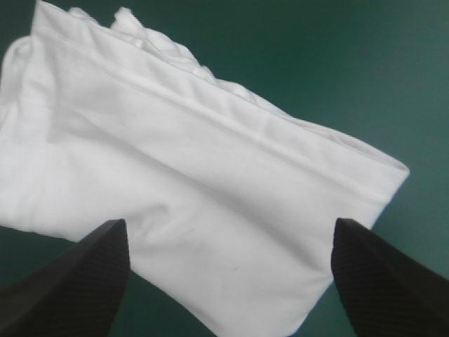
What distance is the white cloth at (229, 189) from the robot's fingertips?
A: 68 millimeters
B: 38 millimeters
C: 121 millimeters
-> C
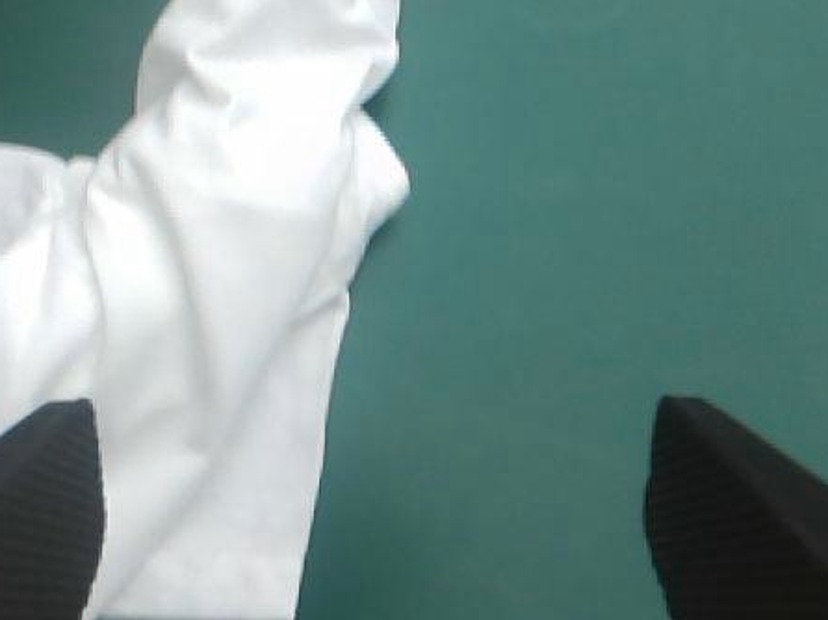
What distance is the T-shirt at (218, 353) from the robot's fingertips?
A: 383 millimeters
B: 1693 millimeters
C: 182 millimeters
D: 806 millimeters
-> C
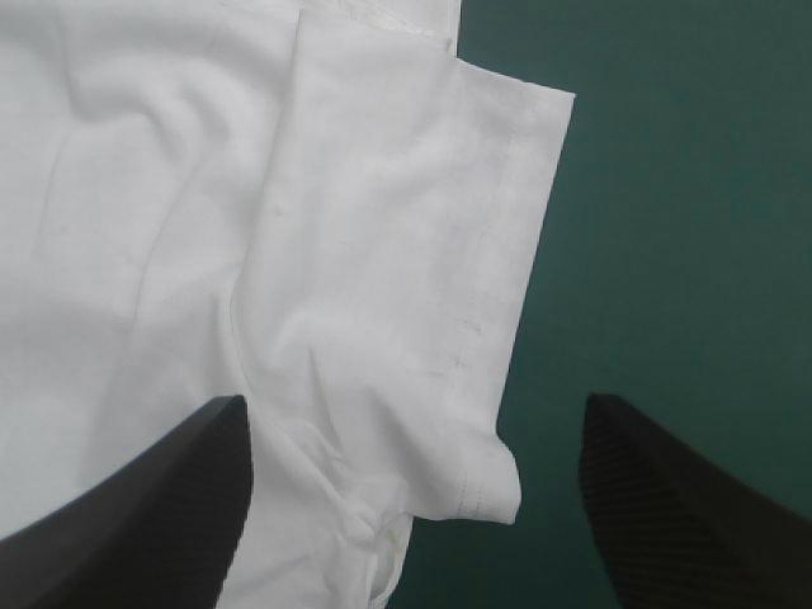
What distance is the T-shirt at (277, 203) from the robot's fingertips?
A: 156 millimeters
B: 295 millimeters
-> A
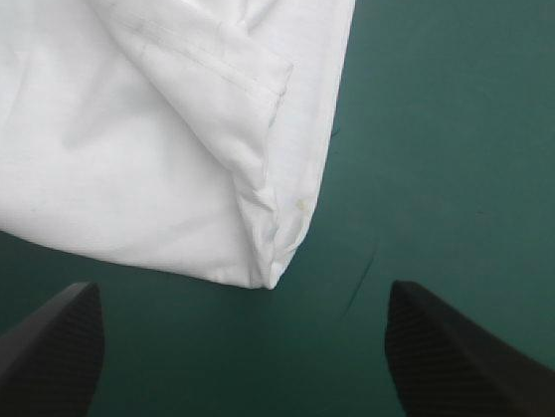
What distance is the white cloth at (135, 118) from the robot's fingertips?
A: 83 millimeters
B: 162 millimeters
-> B
